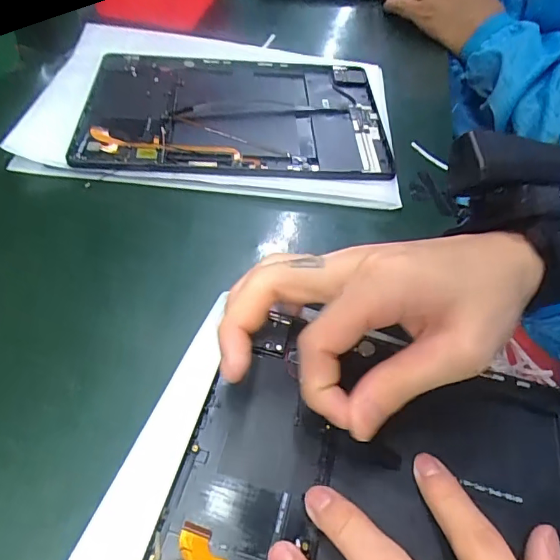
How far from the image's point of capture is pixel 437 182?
36.5 centimetres

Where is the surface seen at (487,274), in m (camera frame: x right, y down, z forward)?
(0.092, -0.002, 0.208)

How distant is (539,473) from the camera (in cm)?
23.1

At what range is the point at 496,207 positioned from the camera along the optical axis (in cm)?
23.4

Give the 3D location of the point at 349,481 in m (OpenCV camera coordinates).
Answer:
(0.033, 0.095, 0.220)

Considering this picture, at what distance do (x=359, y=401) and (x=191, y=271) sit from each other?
0.138 m

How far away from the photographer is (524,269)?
21.9 cm

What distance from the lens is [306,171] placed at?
34.0cm

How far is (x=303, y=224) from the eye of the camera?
0.326m

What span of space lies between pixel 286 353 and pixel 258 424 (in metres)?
0.041

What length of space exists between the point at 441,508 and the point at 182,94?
1.157 feet

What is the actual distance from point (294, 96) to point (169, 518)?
32.6 cm

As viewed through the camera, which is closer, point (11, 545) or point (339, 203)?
point (11, 545)

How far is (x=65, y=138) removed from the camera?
33.8cm

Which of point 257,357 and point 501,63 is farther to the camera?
point 501,63

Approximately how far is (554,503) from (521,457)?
0.92 inches

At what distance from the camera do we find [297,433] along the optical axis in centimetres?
23.1

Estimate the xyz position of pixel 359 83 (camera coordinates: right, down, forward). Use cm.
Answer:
(7.2, -17.7, 42.1)

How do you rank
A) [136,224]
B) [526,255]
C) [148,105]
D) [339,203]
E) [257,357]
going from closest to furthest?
[526,255] < [257,357] < [136,224] < [339,203] < [148,105]

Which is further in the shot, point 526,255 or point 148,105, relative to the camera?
point 148,105

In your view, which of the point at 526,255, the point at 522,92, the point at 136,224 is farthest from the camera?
the point at 522,92

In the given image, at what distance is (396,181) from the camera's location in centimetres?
34.7

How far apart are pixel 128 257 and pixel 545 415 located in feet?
0.836
